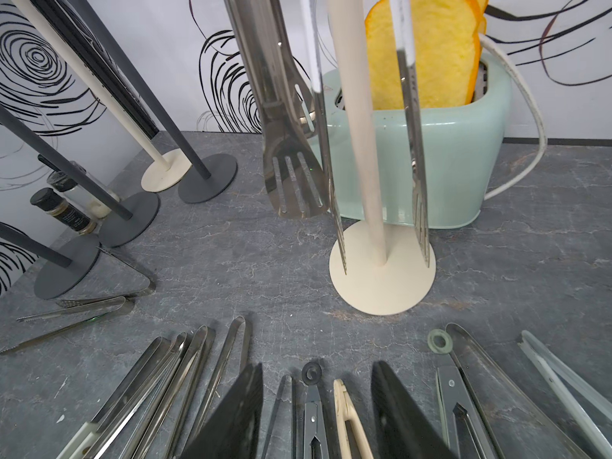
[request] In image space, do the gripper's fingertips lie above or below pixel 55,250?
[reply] below
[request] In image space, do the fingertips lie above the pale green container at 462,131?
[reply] no
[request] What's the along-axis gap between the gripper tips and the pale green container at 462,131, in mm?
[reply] 188 mm
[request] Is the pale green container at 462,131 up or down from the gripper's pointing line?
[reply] up
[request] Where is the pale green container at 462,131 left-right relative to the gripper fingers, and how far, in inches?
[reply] right by 5.2 in
